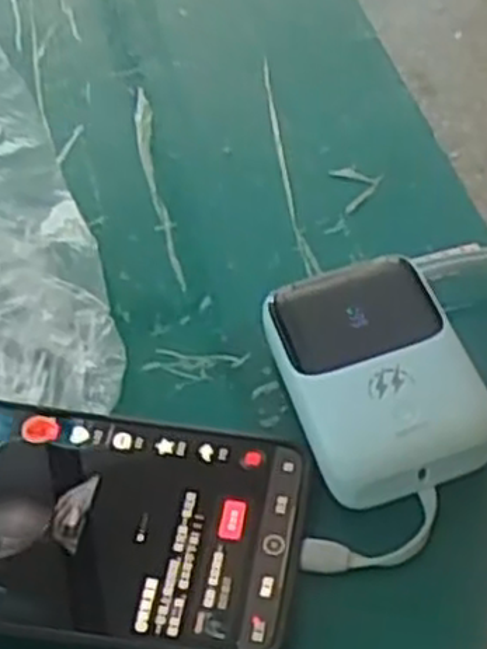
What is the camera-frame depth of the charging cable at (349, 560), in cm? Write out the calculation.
Edge pixels: (300, 569), (437, 510)
Real size across the view ~ 4.7 cm
Size in pixels = sqrt((437 - 300)**2 + (569 - 510)**2) = 149 px
Focal length ~ 970 px
Depth = focal length * real size / size in pixels = 970 * 4.7 / 149 = 30.6 cm
